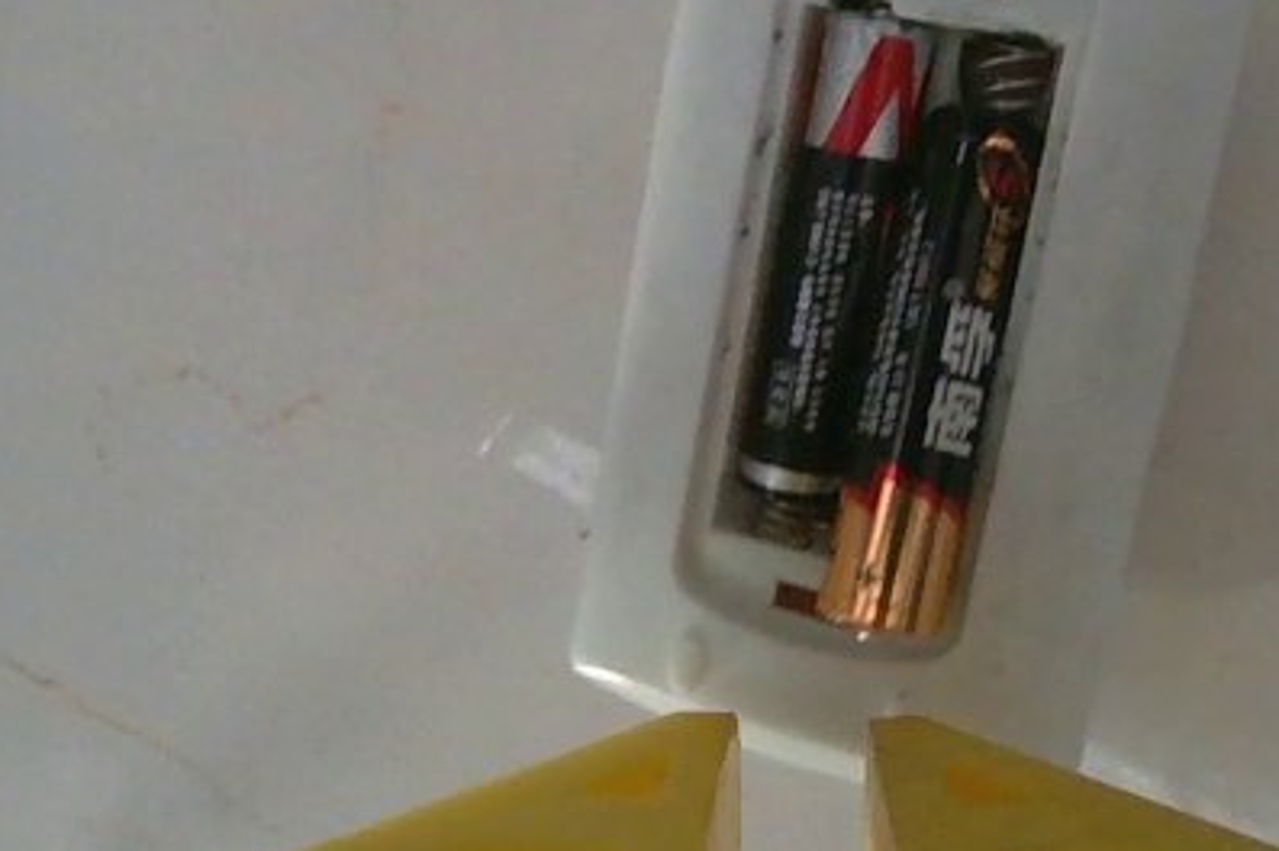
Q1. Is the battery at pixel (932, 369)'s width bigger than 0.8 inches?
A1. No

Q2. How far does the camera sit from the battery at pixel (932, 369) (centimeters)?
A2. Approx. 10.4 centimeters

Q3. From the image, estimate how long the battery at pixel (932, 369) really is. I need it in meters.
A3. Approx. 0.051 meters

